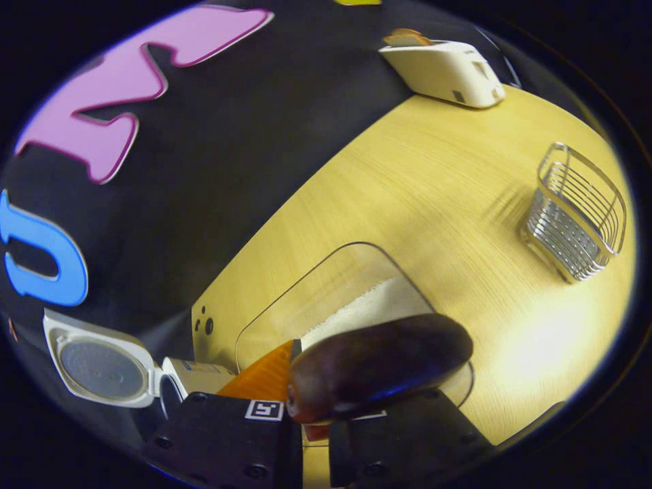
Find the distance between the point at [329, 212] and the yellow wooden table at [413, 176]. Use a full sentence. The actual distance between the point at [329, 212] and the yellow wooden table at [413, 176] is close to 0.161 m.
Assess if the point at [329, 212] is at a larger distance from the camera than the point at [282, 95]. yes
The point at [202, 267] is it farther from camera than the point at [123, 246]? yes
Which one's further back, the point at [423, 261] or the yellow wooden table at [413, 176]? Use a full sentence. Seen from the camera, of the point at [423, 261] and the yellow wooden table at [413, 176] the further one is the yellow wooden table at [413, 176].
